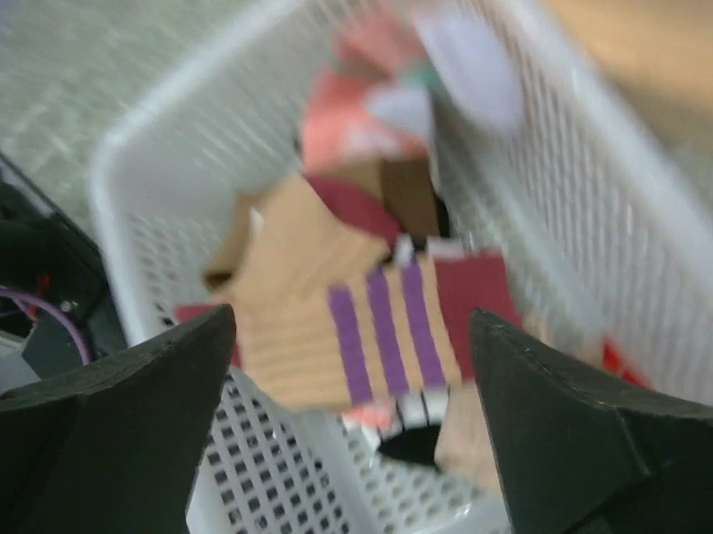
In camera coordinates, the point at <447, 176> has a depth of 299 mm.
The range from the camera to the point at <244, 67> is 263 mm.
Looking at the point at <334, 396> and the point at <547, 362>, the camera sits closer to the point at <547, 362>.
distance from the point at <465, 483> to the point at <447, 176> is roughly 199 mm
